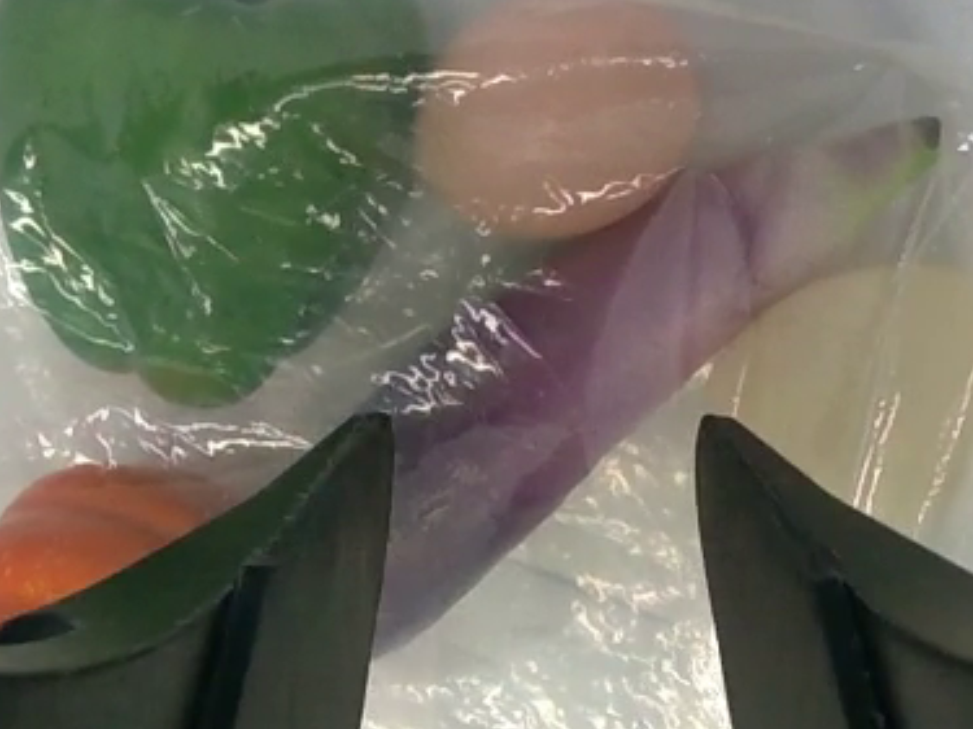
Q: Sliding the purple eggplant at pixel (621, 325) toward the green pepper at pixel (193, 156)? Push it right or left, as the camera sees it?
(A) left (B) right
A: (A) left
Q: Suppose the purple eggplant at pixel (621, 325) stays put and the green pepper at pixel (193, 156) gets nudged toward it. Seen from the camera, does the green pepper at pixel (193, 156) slide left or right?
(A) right (B) left
A: (A) right
